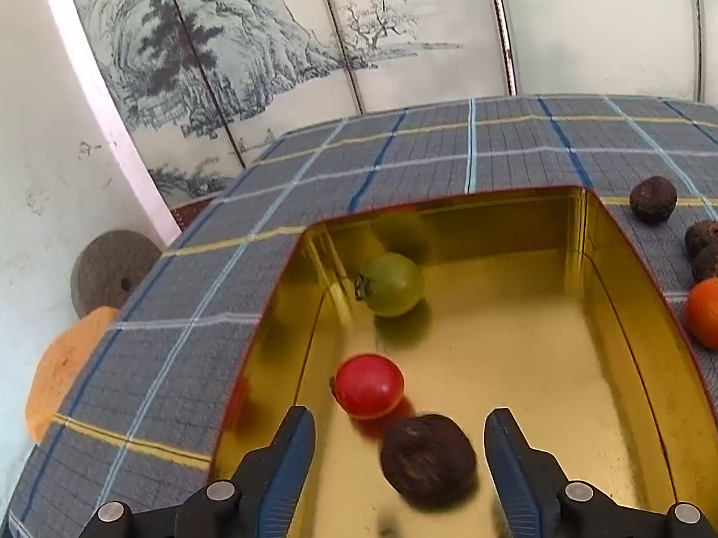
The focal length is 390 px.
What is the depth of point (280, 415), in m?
0.179
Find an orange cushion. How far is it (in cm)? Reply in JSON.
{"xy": [67, 366], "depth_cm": 57.4}
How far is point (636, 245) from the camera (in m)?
0.223
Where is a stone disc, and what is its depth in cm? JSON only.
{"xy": [111, 271], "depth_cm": 119.6}
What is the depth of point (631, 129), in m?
0.361
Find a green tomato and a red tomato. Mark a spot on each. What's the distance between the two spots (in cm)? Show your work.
Green tomato: at (394, 283), depth ≈ 20.6 cm
Red tomato: at (368, 385), depth ≈ 16.6 cm
Gap across the image ≈ 4.8 cm
Depth gap = 20.6 - 16.6 = 4.0 cm
Straight-line distance = sqrt(gap across the image^2 + depth gap^2) = sqrt(4.8^2 + 4.0^2) = 6.2 cm
